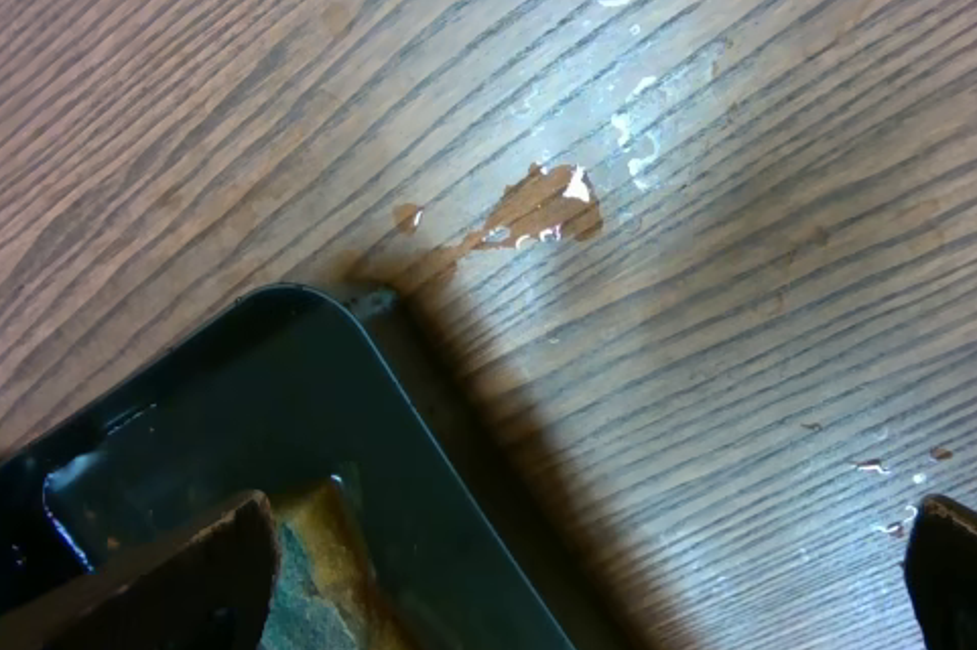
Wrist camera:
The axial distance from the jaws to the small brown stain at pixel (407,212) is 133 mm.
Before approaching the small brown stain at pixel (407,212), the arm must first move 60 mm to the left and 5 mm up.
